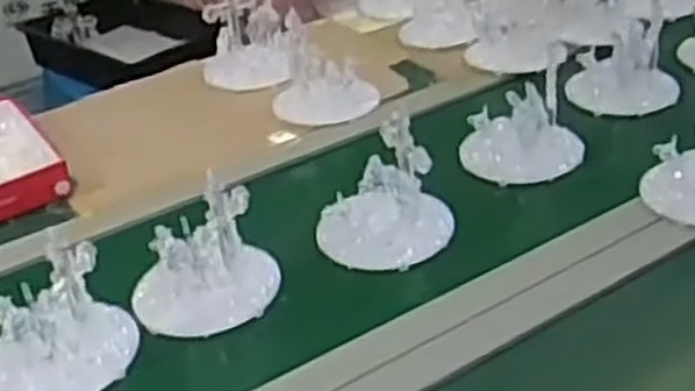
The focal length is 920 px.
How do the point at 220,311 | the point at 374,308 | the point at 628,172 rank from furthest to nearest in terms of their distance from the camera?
1. the point at 628,172
2. the point at 374,308
3. the point at 220,311

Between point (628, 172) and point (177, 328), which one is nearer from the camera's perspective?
point (177, 328)

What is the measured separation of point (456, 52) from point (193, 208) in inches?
22.45

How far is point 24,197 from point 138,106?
276 mm

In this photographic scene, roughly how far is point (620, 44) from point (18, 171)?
0.69m

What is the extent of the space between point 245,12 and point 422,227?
490 mm

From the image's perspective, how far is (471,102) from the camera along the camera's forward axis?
3.332 ft

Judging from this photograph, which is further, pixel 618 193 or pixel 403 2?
pixel 403 2

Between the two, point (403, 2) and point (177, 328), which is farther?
point (403, 2)

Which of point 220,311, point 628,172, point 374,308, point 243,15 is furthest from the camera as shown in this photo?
point 243,15

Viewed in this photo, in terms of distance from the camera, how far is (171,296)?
0.82 m

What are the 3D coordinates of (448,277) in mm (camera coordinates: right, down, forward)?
(107, 86, 963)

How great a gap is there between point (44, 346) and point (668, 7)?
99.9 centimetres

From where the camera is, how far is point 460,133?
40.10 inches

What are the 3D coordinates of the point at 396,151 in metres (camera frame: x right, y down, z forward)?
(0.048, -0.041, 0.873)

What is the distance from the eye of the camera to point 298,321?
2.834 feet

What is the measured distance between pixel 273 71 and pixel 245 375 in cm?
47.6

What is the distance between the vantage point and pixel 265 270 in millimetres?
845

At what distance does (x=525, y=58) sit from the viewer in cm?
113.5

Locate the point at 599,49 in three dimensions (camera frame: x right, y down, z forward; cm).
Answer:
(30.7, -17.7, 110.5)

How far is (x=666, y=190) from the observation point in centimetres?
86.2

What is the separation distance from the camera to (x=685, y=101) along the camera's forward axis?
42.01 inches

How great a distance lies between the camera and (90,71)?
6.191ft
